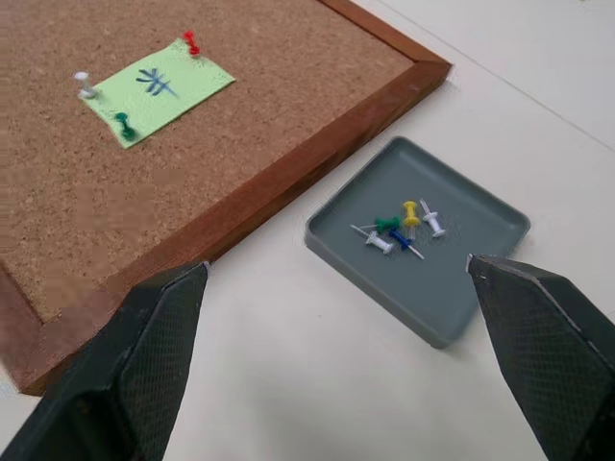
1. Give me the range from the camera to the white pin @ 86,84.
20.8 cm
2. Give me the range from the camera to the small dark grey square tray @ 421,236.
20.1 cm
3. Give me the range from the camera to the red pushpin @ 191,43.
23.4 cm
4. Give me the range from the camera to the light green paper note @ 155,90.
22.2 cm
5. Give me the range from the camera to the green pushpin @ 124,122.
19.6 cm
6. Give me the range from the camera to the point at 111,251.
17.1 cm
